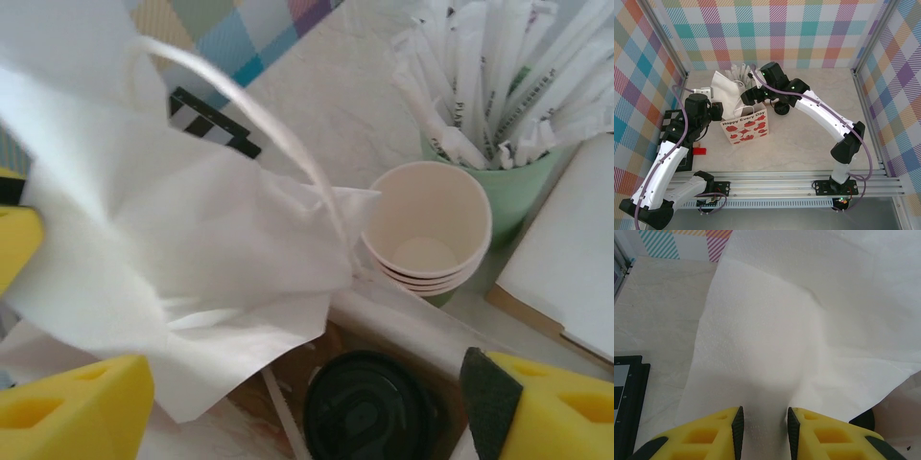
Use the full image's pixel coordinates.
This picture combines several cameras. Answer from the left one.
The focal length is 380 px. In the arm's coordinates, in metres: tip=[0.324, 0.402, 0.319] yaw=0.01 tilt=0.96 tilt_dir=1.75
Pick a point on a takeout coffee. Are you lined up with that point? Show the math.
Takeout coffee: pixel (369, 413)
Going straight down, the gripper lands at: (376, 408)
Gap right in the picture ~ -0.005 m
Gap up in the picture ~ -0.004 m
Picture right, in the arm's axes = (cos(yaw), sin(yaw)) = (cos(0.01), sin(0.01)) = (1.000, 0.010)
Picture up, in the arm's axes = (-sin(yaw), cos(yaw)) = (-0.010, 1.000)
Move = gap right * picture right + gap up * picture up = -0.005 * (1.000, 0.010) + (-0.004) * (-0.010, 1.000) = (-0.005, -0.004) m
Target = tip + move = (0.324, 0.402) + (-0.005, -0.004) = (0.319, 0.398) m
Length of the move = sqrt((-0.005)**2 + (-0.004)**2) = 0.006 m
Lined up (within 0.02 m)? 0.006 < 0.02, so yes
